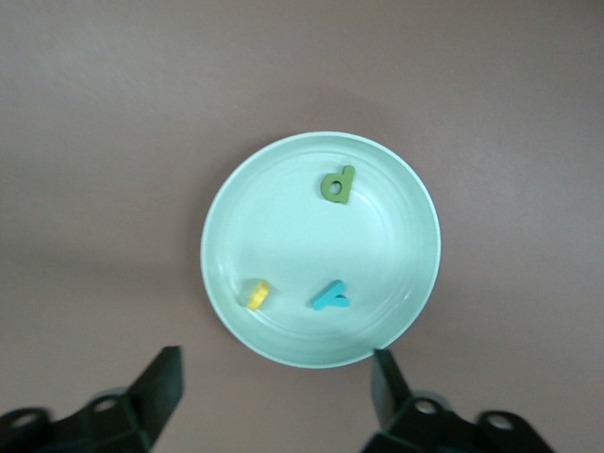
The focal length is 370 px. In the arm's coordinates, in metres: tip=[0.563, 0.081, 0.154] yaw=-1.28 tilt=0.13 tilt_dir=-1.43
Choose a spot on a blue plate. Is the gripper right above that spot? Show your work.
Blue plate: at (274, 230)
Where the gripper would land: (267, 273)
Gap right in the image ≈ 0.007 m
Gap up in the image ≈ 0.038 m
Image right, in the arm's axes = (cos(yaw), sin(yaw)) = (cos(-1.28), sin(-1.28)) = (0.287, -0.958)
Image up, in the arm's axes = (-sin(yaw), cos(yaw)) = (0.958, 0.287)
Move = gap right × image right + gap up × image up = 0.007 × (0.287, -0.958) + 0.038 × (0.958, 0.287) = (0.038, 0.004) m
Goal = tip + move = (0.563, 0.081) + (0.038, 0.004) = (0.601, 0.085) m
Length of the move = √(0.038² + 0.004²) = 0.038 m
Lined up (within 0.02 m)? 0.038 ≥ 0.02, so no
